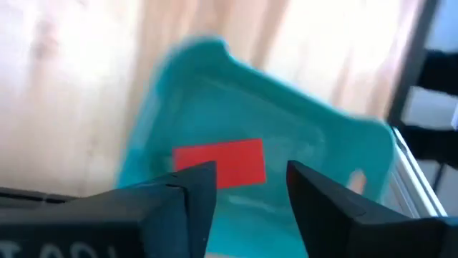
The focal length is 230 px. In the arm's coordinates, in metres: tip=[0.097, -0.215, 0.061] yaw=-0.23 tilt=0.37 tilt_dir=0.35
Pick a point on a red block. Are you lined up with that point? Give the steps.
Red block: pixel (237, 156)
Where the gripper would land: (222, 148)
Error right in the image ≈ 0.011 m
Error up in the image ≈ -0.008 m
Image right, in the arm's axes = (cos(yaw), sin(yaw)) = (cos(-0.23), sin(-0.23)) = (0.974, -0.228)
Image up, in the arm's axes = (-sin(yaw), cos(yaw)) = (0.228, 0.974)
Move = error right × image right + error up × image up = 0.011 × (0.974, -0.228) + (-0.008) × (0.228, 0.974) = (0.009, -0.010) m
Goal = tip + move = (0.097, -0.215) + (0.009, -0.010) = (0.106, -0.225) m
Distance to move = √(0.009² + (-0.010)²) = 0.013 m
Lined up (within 0.02 m)? 0.013 < 0.02, so yes
